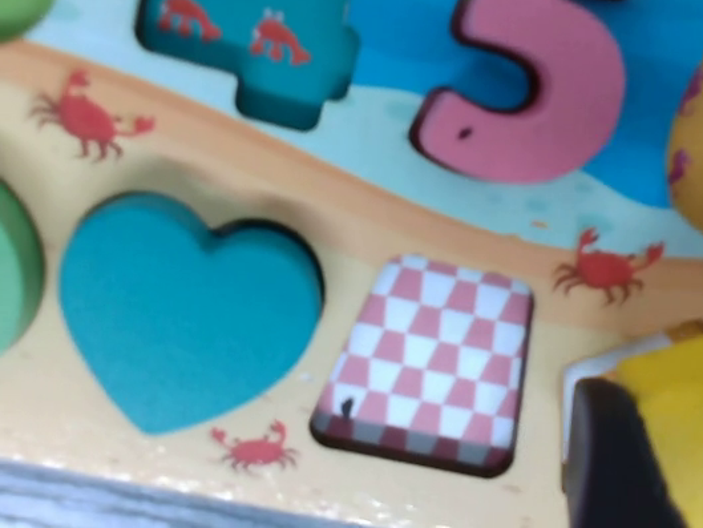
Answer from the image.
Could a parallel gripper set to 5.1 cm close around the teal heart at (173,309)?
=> yep
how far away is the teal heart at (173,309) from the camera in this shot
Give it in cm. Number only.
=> 9.5
